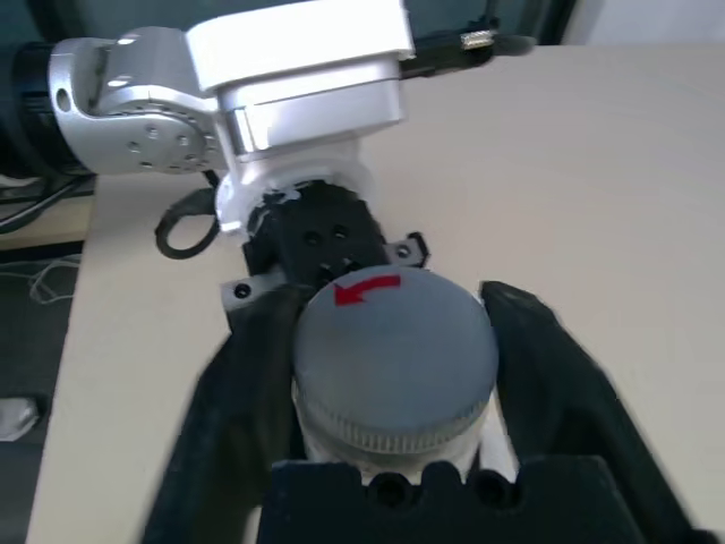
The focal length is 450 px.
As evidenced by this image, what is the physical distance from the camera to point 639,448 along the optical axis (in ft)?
0.23

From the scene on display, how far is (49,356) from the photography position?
99.7cm

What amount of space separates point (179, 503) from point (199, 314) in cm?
27.2

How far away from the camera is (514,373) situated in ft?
0.31

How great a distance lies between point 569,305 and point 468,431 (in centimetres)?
29.1

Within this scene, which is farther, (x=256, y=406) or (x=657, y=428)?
(x=657, y=428)

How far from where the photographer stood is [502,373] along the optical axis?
103mm

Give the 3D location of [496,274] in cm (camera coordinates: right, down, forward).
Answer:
(11.6, 0.2, 36.5)

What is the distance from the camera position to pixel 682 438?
0.28m

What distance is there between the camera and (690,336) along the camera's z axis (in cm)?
33.4

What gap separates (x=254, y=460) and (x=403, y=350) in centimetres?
3.9

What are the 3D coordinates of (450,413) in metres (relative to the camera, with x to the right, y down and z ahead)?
(0.019, 0.029, 0.091)

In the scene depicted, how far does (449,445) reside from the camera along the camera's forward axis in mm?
94

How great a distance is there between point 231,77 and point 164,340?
0.23 m

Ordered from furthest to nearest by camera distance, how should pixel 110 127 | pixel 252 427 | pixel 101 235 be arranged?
pixel 101 235 > pixel 110 127 > pixel 252 427

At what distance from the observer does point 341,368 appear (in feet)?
0.32

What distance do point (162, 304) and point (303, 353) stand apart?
0.26 meters

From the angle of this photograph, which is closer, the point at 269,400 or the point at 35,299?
the point at 269,400

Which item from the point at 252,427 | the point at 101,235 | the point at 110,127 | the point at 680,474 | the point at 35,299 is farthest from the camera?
the point at 35,299

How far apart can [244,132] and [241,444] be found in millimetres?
88

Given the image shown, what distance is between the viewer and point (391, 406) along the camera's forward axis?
91mm

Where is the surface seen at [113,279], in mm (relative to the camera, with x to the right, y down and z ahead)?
(-183, 5, 335)

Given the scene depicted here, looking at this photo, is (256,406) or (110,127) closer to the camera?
(256,406)
